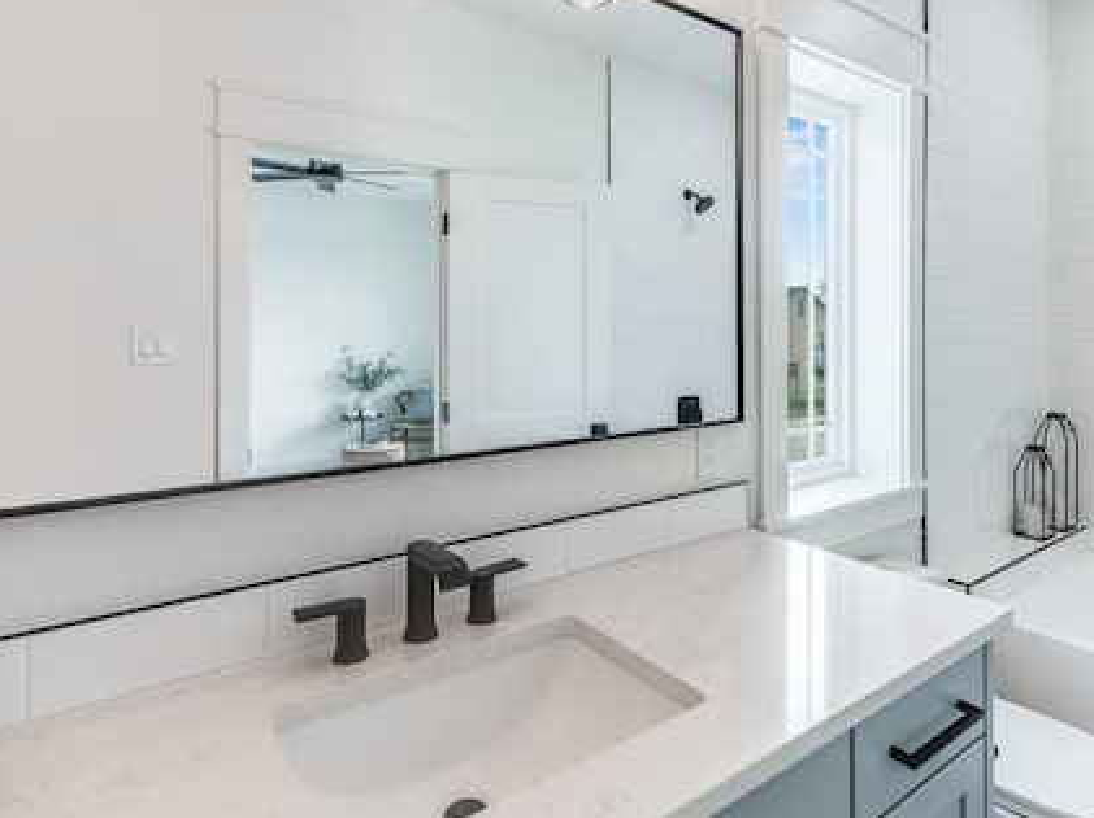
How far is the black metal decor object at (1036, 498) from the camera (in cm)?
250.6
